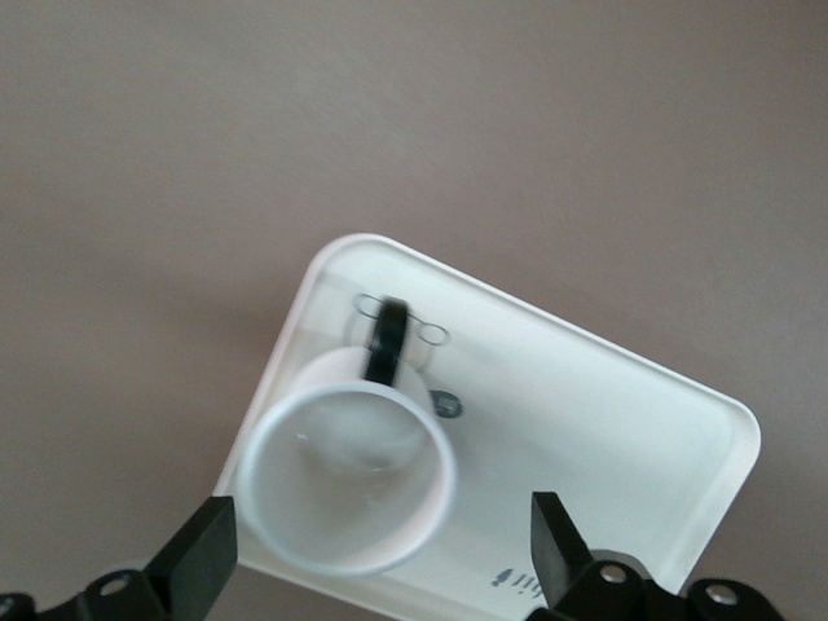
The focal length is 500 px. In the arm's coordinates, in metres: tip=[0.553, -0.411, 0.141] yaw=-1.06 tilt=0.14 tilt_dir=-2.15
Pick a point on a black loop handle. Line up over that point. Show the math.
Black loop handle: at (392, 320)
Spot straight below the gripper: (386, 385)
Error right in the picture ≈ 0.005 m
Error up in the picture ≈ 0.034 m
Picture right, in the arm's axes = (cos(yaw), sin(yaw)) = (cos(-1.06), sin(-1.06)) = (0.489, -0.872)
Picture up, in the arm's axes = (-sin(yaw), cos(yaw)) = (0.872, 0.489)
Move = error right × picture right + error up × picture up = 0.005 × (0.489, -0.872) + 0.034 × (0.872, 0.489) = (0.032, 0.012) m
Goal = tip + move = (0.553, -0.411) + (0.032, 0.012) = (0.585, -0.399) m
Distance to move = √(0.032² + 0.012²) = 0.034 m
Already lined up (within 0.02 m)? 0.034 ≥ 0.02, so no
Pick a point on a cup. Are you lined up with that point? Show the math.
Cup: at (346, 485)
Spot straight below the gripper: (386, 385)
Error right in the picture ≈ -0.026 m
Error up in the picture ≈ -0.068 m
Picture right, in the arm's axes = (cos(yaw), sin(yaw)) = (cos(-1.06), sin(-1.06)) = (0.489, -0.872)
Picture up, in the arm's axes = (-sin(yaw), cos(yaw)) = (0.872, 0.489)
Move = error right × picture right + error up × picture up = -0.026 × (0.489, -0.872) + (-0.068) × (0.872, 0.489) = (-0.072, -0.011) m
Goal = tip + move = (0.553, -0.411) + (-0.072, -0.011) = (0.481, -0.422) m
Distance to move = √((-0.072)² + (-0.011)²) = 0.073 m
Lined up (within 0.02 m)? 0.073 ≥ 0.02, so no
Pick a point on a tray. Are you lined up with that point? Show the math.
Tray: at (648, 453)
Spot straight below the gripper: (386, 385)
Error right in the picture ≈ 0.172 m
Error up in the picture ≈ -0.064 m
Picture right, in the arm's axes = (cos(yaw), sin(yaw)) = (cos(-1.06), sin(-1.06)) = (0.489, -0.872)
Picture up, in the arm's axes = (-sin(yaw), cos(yaw)) = (0.872, 0.489)
Move = error right × picture right + error up × picture up = 0.172 × (0.489, -0.872) + (-0.064) × (0.872, 0.489) = (0.028, -0.181) m
Goal = tip + move = (0.553, -0.411) + (0.028, -0.181) = (0.581, -0.592) m
Distance to move = √(0.028² + (-0.181)²) = 0.183 m
Lined up (within 0.02 m)? 0.183 ≥ 0.02, so no
